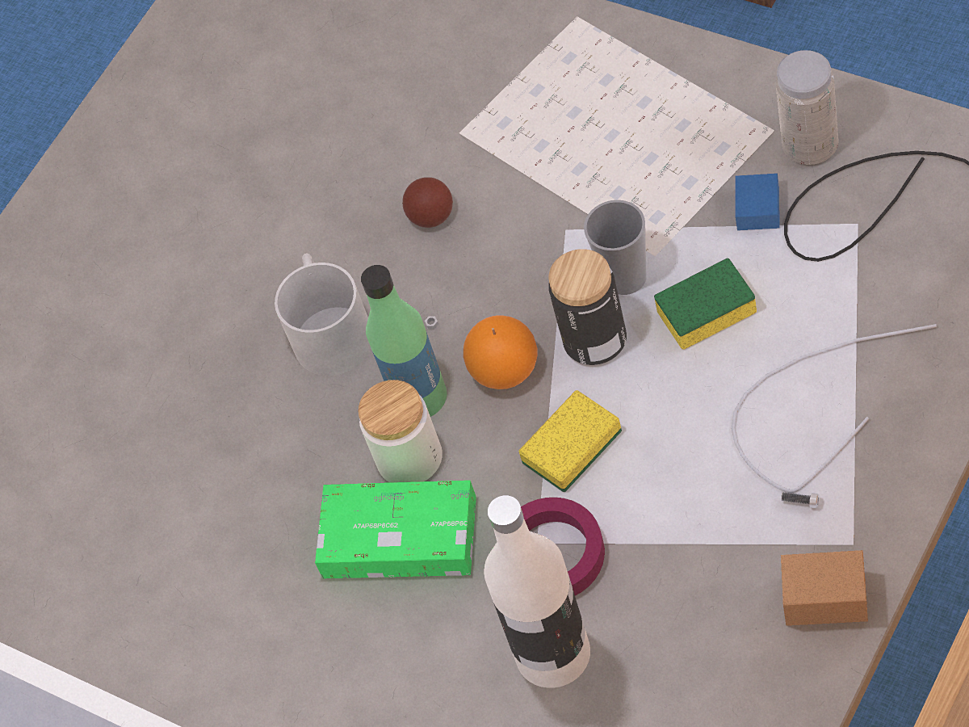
[request] What is the depth value of the spot at (509, 341) (m)? A rough figure will do.
[reply] 2.5 m
[request] Any idea how far the block located at (757, 202) is from the bottle located at (534, 599) (m)? A rough figure will do.
[reply] 0.6 m
[request] Which object lies further away from the lens, the bottle located at (534, 599) or the jar located at (807, 107)?
[reply] the jar
